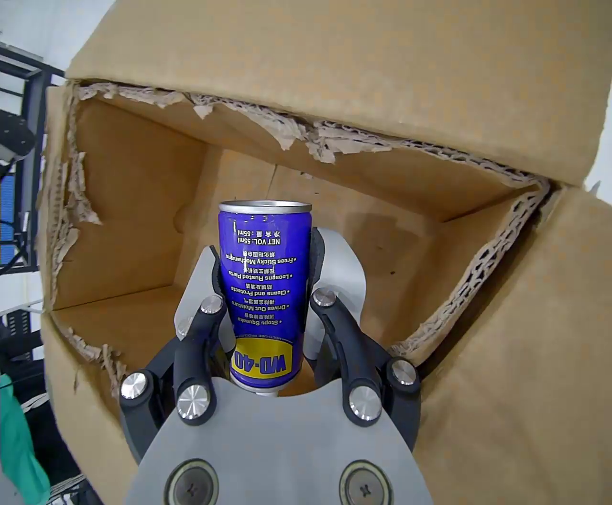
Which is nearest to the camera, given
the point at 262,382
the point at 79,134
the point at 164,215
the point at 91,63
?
the point at 262,382

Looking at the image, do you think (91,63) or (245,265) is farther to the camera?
(91,63)

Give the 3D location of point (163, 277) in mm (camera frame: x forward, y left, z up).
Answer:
(338, 185, -44)

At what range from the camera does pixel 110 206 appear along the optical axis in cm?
24.3

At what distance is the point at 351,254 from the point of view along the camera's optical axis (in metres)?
0.100

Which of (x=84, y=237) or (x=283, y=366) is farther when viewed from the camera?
(x=84, y=237)

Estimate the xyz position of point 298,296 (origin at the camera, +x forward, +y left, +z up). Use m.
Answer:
(0.106, -0.003, -0.023)

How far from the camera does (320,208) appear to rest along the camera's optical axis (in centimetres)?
23.4

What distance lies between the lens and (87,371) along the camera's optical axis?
19.3 centimetres

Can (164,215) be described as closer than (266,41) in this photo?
No

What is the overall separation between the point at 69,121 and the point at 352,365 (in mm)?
272

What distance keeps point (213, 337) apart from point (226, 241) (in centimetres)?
4.0

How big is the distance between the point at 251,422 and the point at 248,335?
50 mm

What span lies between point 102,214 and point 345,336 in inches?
10.98

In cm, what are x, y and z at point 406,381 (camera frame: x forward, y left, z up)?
(6.9, -3.6, -4.2)

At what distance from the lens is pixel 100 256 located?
0.842 ft

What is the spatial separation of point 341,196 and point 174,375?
0.196m

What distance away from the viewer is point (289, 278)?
0.102 metres

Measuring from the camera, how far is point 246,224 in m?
0.095

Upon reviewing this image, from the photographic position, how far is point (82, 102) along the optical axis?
0.184 metres

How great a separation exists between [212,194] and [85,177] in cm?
12.8

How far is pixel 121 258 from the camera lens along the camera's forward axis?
0.279 metres

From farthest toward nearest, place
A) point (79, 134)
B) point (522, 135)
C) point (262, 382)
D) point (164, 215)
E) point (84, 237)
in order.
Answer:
point (164, 215) → point (84, 237) → point (79, 134) → point (262, 382) → point (522, 135)
